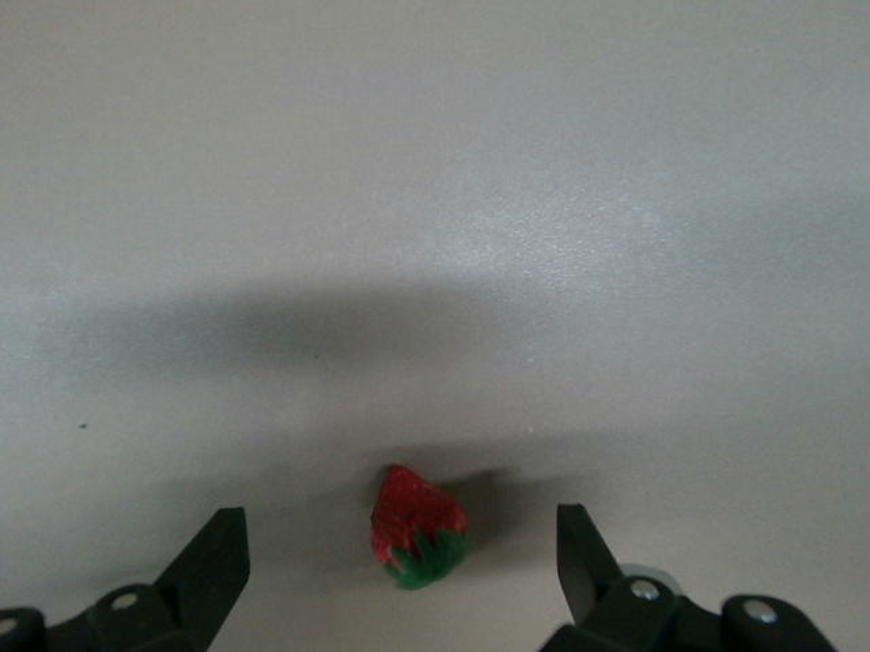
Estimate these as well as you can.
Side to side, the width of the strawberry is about thirty-three millimetres.
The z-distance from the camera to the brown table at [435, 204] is one hundred eighty-three millimetres.
